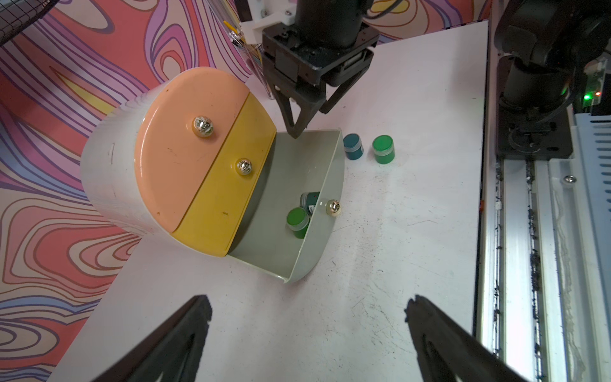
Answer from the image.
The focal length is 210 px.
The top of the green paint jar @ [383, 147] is 3 centimeters above the table.
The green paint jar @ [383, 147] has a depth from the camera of 35 centimeters.
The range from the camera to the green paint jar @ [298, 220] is 32 centimeters.
